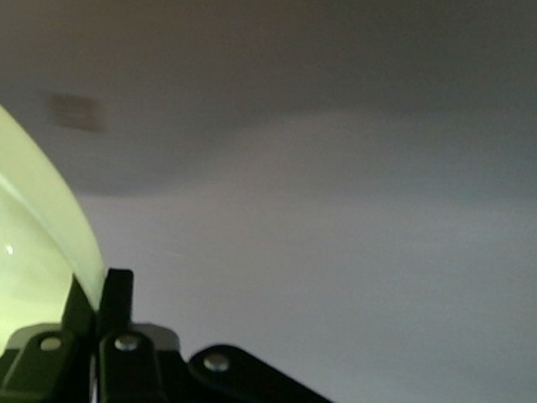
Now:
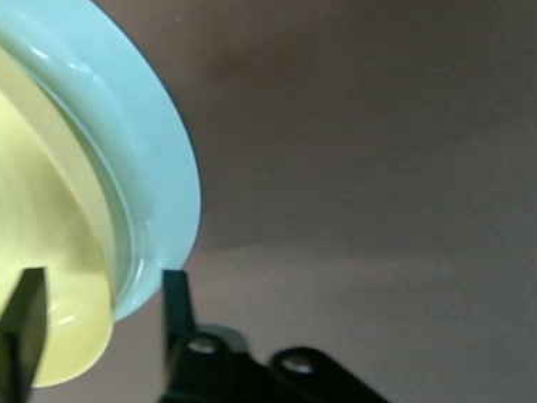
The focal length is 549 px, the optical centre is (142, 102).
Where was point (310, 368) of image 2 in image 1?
on the gripper
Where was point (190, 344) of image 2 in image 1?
on the gripper
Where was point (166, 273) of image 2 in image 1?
on the gripper
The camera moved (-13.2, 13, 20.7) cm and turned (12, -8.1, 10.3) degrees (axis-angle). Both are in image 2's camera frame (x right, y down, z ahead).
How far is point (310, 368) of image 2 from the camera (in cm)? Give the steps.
Same point in image 1: it moves with the camera, so can't triangulate
Depth by eye ≈ 10.5 cm
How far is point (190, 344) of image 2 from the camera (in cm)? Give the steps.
Same point in image 1: it moves with the camera, so can't triangulate
Depth by eye ≈ 11.6 cm
